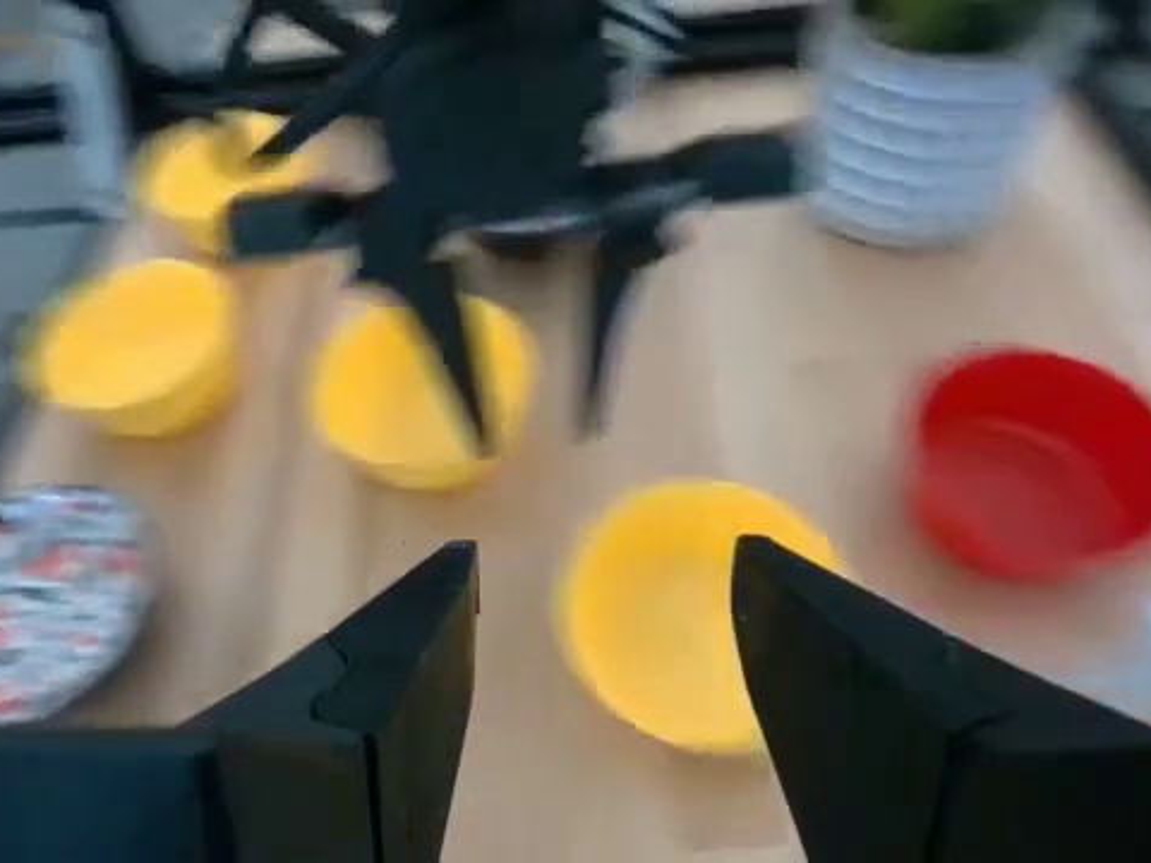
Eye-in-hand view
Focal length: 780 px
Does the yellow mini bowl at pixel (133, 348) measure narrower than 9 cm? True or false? false
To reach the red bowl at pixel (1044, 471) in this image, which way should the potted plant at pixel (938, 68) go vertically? down
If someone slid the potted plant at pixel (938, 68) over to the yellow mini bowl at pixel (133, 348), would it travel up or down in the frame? down
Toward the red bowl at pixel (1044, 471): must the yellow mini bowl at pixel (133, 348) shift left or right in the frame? right
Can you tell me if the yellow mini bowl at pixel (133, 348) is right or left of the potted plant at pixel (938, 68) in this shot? left
